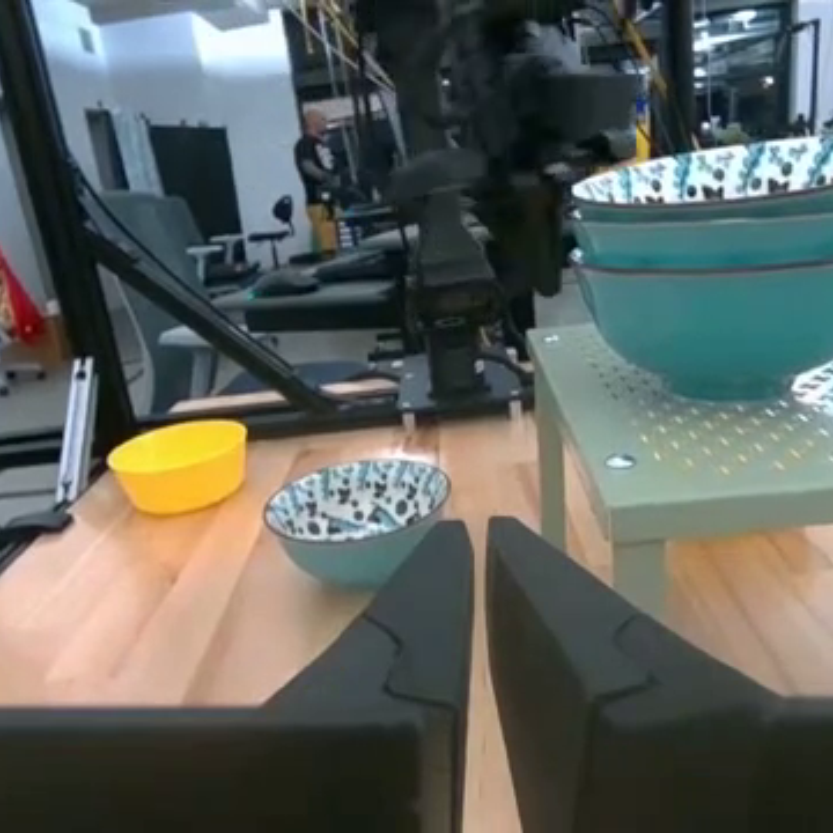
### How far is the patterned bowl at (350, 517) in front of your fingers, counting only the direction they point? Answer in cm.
Approx. 36.9 cm

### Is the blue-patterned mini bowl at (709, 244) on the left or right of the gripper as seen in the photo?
Right

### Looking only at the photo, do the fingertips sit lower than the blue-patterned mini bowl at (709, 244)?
Yes

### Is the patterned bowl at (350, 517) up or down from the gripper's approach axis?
Down

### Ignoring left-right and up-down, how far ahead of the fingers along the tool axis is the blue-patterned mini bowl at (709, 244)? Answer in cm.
Approx. 14.0 cm

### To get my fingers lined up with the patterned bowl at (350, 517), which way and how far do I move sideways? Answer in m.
0.052 m to the left

